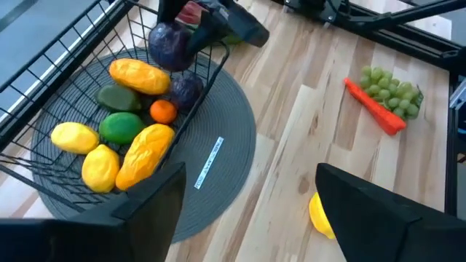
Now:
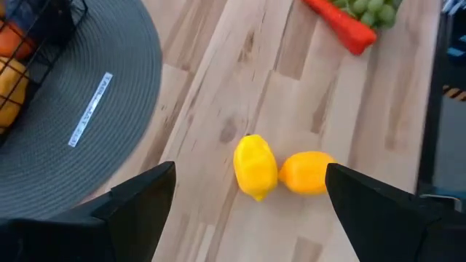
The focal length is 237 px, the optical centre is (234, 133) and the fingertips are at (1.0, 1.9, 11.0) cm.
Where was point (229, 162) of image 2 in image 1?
[305, 209]
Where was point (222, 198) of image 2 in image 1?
[301, 234]
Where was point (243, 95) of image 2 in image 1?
[312, 160]
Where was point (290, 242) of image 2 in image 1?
out of view
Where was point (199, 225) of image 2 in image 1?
[285, 255]
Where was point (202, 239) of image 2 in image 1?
out of view
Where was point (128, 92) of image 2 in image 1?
[234, 151]
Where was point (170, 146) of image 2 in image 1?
[264, 193]
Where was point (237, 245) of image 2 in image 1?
out of view
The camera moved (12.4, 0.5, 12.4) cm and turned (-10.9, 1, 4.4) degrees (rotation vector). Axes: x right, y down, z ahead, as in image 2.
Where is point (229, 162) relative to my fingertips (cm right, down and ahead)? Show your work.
Match in image 1: (305, 209)
Lens distortion: small
Without the rotation = (305, 209) rotated by (10.9, -1, -4.4) degrees = (302, 156)
Parallax in x = 302 − 229 = 73 px
Pixels from centre = 302 − 234 = 68 px
Depth = (focal length × move right − pixels from centre × move ahead) ÷ parallax = (237 × 12.4 − 68 × 12.4) ÷ 73 = (2938.8 − 843.2) ÷ 73 = 2095.6 ÷ 73 = 28.7 cm
Right of the camera = (x − centre x) × depth ÷ focal length = (229 − 234) × 28.7 ÷ 237 = -0.6 cm
Down from the camera = (y − centre y) × depth ÷ focal length = (162 − 133) × 28.7 ÷ 237 = 3.5 cm
From the fingertips = (right, down, depth) − fingertips = (-0.6, 3.5, 28.7) − (1.0, 1.9, 11.0) = (-1.6, 1.6, 17.7) cm
Between the fingers? no
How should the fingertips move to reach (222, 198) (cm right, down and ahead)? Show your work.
Match in image 1: (301, 234)
Lens distortion: small
Without the rotation = (301, 234) rotated by (10.9, -1, -4.4) degrees = (298, 179)
Parallax in x = 298 − 222 = 76 px
Pixels from centre = 298 − 234 = 64 px
Depth = (focal length × move right − pixels from centre × move ahead) ÷ parallax = (237 × 12.4 − 64 × 12.4) ÷ 76 = (2938.8 − 793.6) ÷ 76 = 2145.2 ÷ 76 = 28.2 cm
Right of the camera = (x − centre x) × depth ÷ focal length = (222 − 234) × 28.2 ÷ 237 = -1.4 cm
Down from the camera = (y − centre y) × depth ÷ focal length = (198 − 133) × 28.2 ÷ 237 = 7.7 cm
From the fingertips = (right, down, depth) − fingertips = (-1.4, 7.7, 28.2) − (1.0, 1.9, 11.0) = (-2.4, 5.8, 17.2) cm
Between the fingers? no
